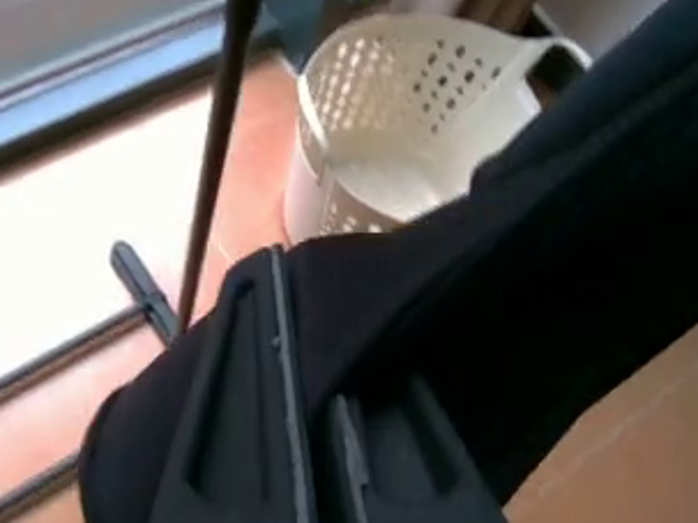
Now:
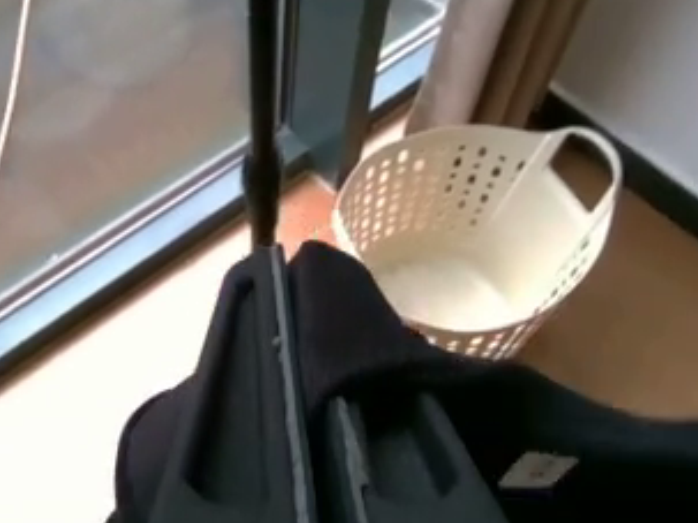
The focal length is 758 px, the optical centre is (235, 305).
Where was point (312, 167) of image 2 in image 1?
[279, 46]
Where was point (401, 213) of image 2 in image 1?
[364, 105]
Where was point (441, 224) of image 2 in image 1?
[401, 126]
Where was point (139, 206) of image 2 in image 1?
[90, 50]
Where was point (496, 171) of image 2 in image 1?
[469, 76]
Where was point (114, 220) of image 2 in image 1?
[61, 59]
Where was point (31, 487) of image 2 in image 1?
out of view
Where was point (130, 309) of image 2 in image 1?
[64, 159]
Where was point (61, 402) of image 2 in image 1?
out of view
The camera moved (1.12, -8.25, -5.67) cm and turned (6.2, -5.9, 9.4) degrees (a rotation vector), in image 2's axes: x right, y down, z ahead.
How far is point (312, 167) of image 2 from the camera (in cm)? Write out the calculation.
Match in image 1: (279, 46)
Lens distortion: small
Without the rotation = (279, 46) rotated by (-6.2, 5.9, -9.4) degrees = (320, 123)
Parallax in y = 123 - 167 = -44 px
Pixels from centre = 123 - 305 = -182 px
Depth = (focal length * move down - pixels from centre * move ahead) / parallax = (758 * (-8.25) - (-182) * (-5.67)) / (-44) = (-6253.5 - 1031.94) / (-44) = -7285.44 / (-44) = 165.6 cm
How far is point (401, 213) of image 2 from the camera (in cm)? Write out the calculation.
Match in image 1: (364, 105)
Lens distortion: small
Without the rotation = (364, 105) rotated by (-6.2, 5.9, -9.4) degrees = (414, 163)
Parallax in y = 163 - 213 = -50 px
Pixels from centre = 163 - 305 = -142 px
Depth = (focal length * move down - pixels from centre * move ahead) / parallax = (758 * (-8.25) - (-142) * (-5.67)) / (-50) = (-6253.5 - 805.14) / (-50) = -7058.64 / (-50) = 141.2 cm
